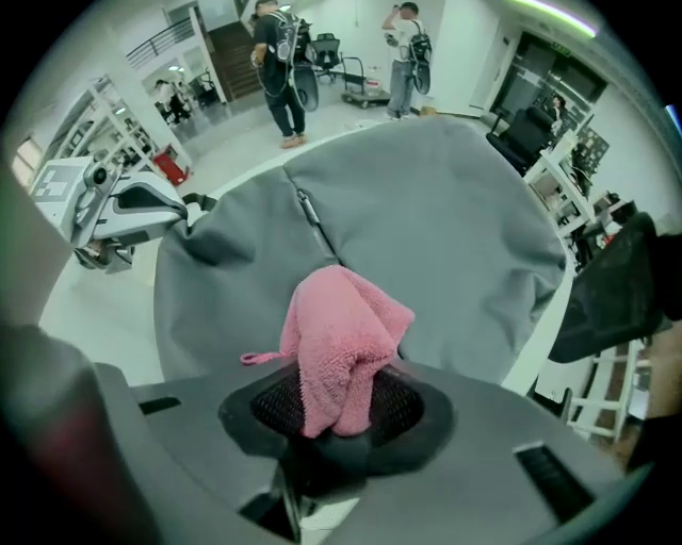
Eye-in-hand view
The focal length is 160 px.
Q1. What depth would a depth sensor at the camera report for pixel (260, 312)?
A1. 12.7 centimetres.

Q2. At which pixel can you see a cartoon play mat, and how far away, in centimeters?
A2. There isn't a cartoon play mat in this view.

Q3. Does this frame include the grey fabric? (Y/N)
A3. Y.

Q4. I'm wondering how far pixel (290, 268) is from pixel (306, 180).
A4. 8.7 centimetres.

